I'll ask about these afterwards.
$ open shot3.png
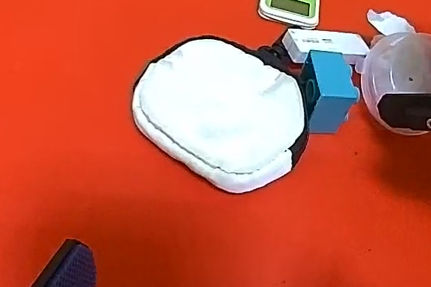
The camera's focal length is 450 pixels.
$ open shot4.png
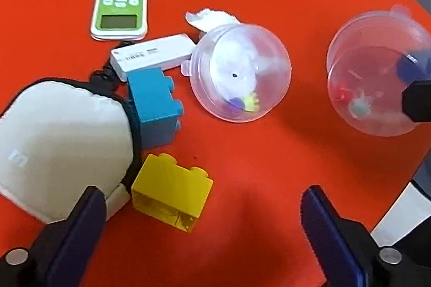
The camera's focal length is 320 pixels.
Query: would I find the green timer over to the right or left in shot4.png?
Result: Left
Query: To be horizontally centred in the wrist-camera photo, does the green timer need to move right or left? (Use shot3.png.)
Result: Left
